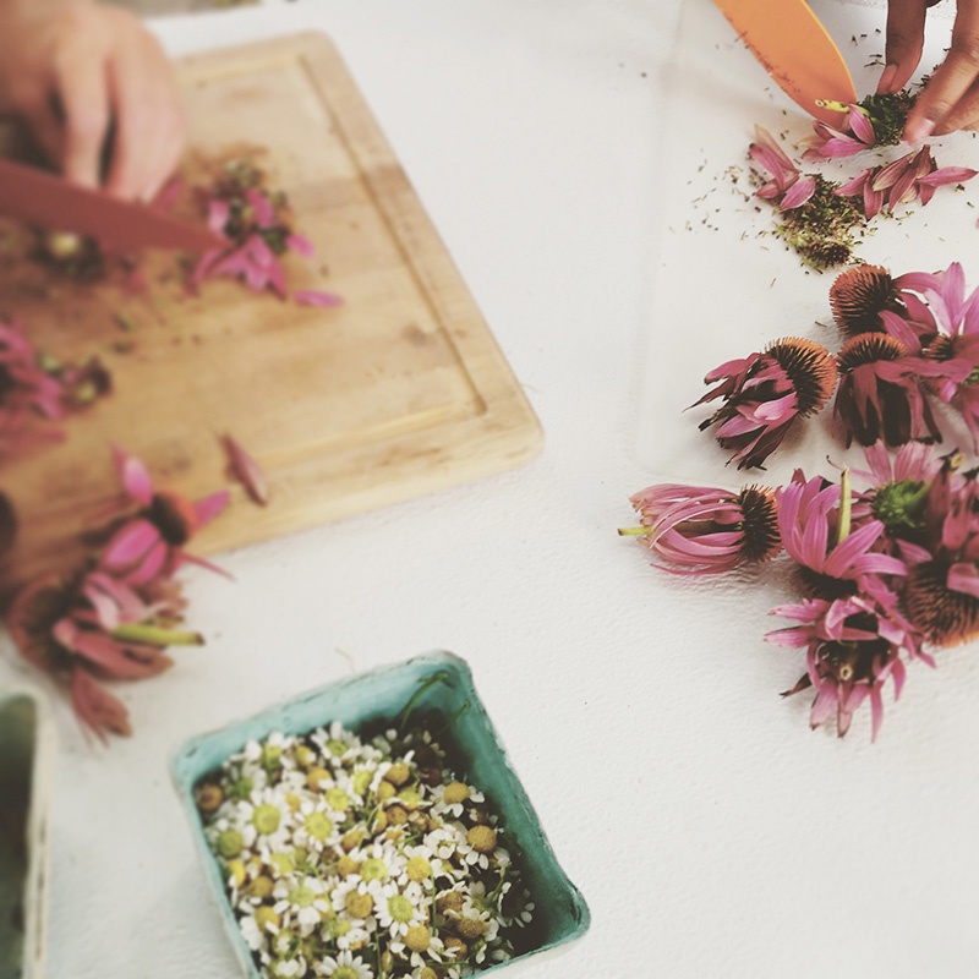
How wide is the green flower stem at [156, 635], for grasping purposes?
0.2 in
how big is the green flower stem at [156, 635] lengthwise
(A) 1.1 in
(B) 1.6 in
A
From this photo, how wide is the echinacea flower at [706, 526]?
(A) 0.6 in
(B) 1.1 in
B
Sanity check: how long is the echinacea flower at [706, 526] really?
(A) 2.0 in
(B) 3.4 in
A
